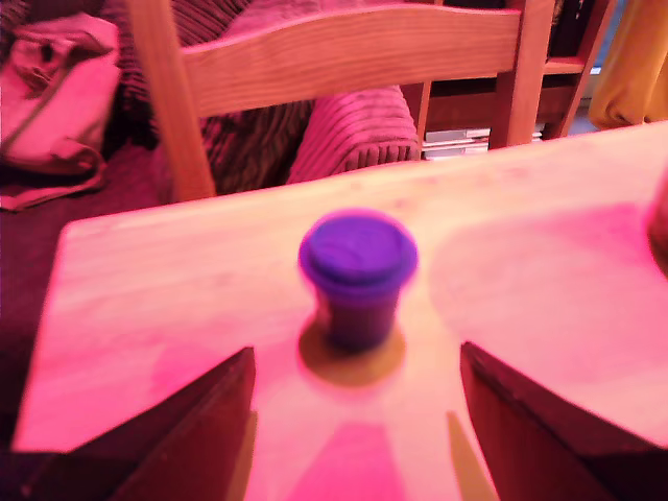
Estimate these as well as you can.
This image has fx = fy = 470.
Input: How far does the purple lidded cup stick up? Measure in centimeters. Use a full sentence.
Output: As it sits, the purple lidded cup is 4.6 centimeters tall.
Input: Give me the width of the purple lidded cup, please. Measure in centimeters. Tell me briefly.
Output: Measured across, the purple lidded cup comes to 3.1 centimeters.
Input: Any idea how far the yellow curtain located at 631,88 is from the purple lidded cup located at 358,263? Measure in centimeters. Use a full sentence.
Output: The direct distance between the yellow curtain located at 631,88 and the purple lidded cup located at 358,263 works out to 169.0 centimeters.
